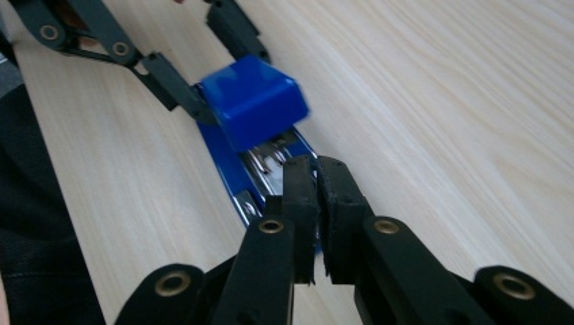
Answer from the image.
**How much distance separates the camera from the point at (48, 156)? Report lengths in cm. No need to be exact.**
approximately 23 centimeters

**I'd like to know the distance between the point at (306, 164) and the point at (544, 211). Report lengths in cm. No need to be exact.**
approximately 16 centimeters

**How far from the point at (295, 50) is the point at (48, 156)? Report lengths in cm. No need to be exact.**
approximately 21 centimeters

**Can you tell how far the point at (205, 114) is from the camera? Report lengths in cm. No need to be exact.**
approximately 14 centimeters

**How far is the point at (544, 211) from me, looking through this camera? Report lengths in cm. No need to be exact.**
approximately 17 centimeters

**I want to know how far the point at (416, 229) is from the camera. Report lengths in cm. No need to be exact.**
approximately 17 centimeters

